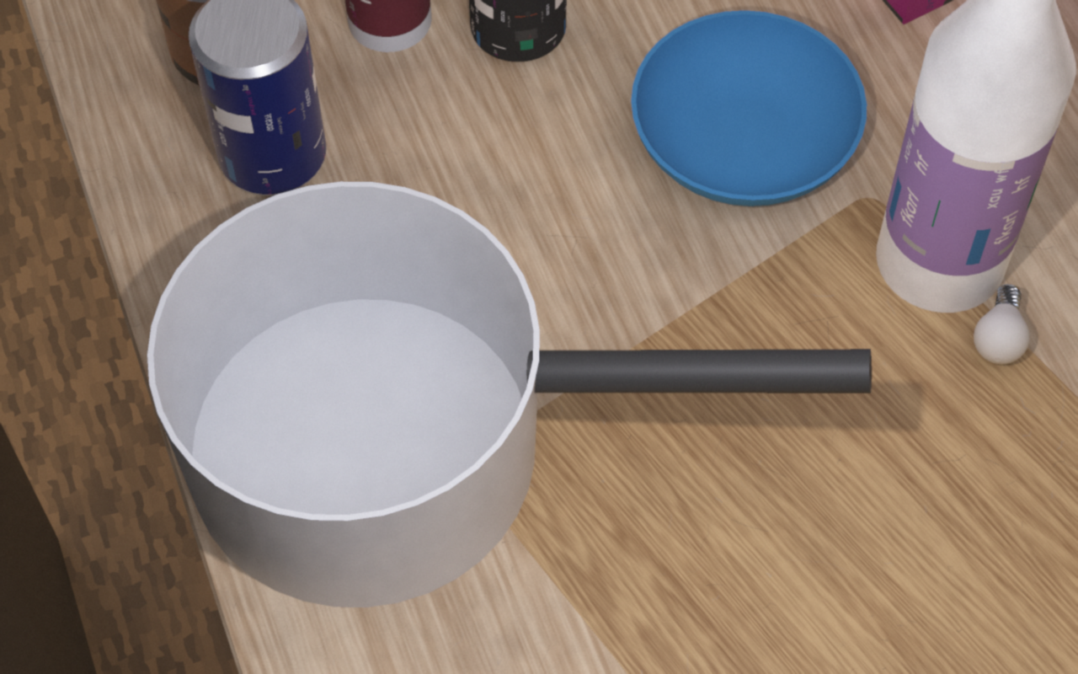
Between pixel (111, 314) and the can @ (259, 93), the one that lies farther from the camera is pixel (111, 314).
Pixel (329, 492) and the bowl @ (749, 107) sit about 35.8 cm from each other.
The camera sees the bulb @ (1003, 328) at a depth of 114.2 cm.
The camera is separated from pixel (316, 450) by 113.5 cm.
